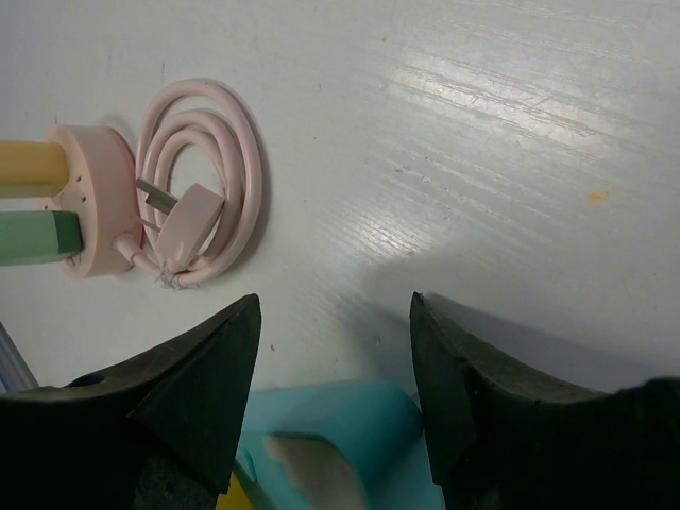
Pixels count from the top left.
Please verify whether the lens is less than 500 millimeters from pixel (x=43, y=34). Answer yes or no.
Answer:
yes
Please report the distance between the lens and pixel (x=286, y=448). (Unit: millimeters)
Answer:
The camera is 138 millimeters from pixel (x=286, y=448).
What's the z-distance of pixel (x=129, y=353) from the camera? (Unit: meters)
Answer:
The camera is 0.31 meters from pixel (x=129, y=353).
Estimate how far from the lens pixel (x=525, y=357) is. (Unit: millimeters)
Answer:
Somewhere near 129 millimeters.
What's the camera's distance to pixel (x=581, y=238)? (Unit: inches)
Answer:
Close to 5 inches.
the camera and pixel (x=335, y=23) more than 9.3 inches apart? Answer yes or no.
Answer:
no
